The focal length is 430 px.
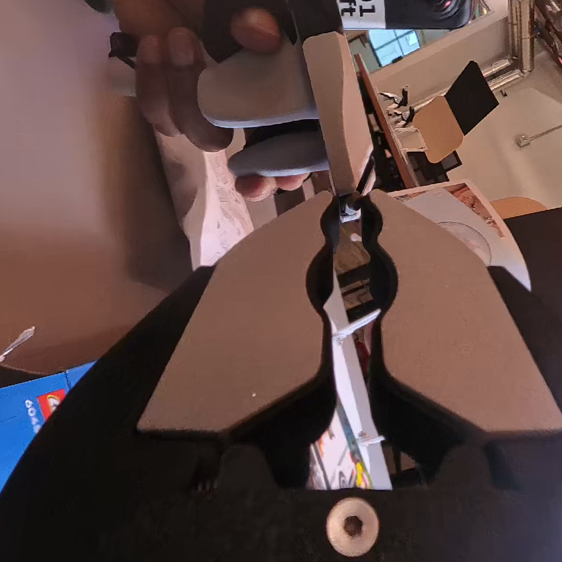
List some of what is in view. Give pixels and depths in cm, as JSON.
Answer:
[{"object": "white paper bag", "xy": [218, 199], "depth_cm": 39.7}]

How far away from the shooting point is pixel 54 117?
0.34m

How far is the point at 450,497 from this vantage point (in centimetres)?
5.4

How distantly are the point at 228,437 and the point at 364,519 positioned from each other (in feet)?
0.07

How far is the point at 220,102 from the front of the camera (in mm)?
151

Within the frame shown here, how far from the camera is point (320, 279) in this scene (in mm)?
99

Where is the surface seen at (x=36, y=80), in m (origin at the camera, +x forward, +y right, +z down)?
(0.338, -0.176, -0.153)

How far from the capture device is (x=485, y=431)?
6.3 cm

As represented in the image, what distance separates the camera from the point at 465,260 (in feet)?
0.30

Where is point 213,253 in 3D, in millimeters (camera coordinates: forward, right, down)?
(369, -50, -27)

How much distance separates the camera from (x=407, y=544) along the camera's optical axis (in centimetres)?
5.1

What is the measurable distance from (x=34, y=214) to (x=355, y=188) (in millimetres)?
245

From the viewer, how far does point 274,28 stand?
14.3 centimetres
